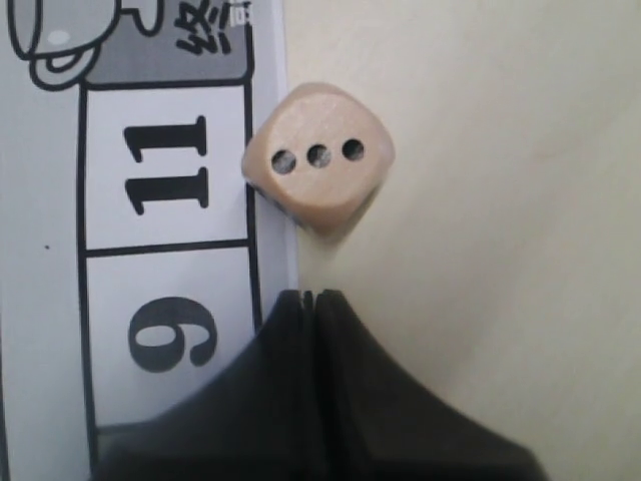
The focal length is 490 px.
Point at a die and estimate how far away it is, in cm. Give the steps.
Position in the image: (318, 157)
Edges: (281, 206), (362, 104)
Apparent size = √((362 - 281)² + (206 - 104)²) = 130 px
Physical size ≈ 2.9 cm
Distance from the camera = focal length × physical size / apparent size = 490 × 2.9 / 130 = 10.9 cm
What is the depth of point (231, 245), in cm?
13.3
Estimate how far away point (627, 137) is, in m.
0.140
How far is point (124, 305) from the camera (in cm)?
13.1
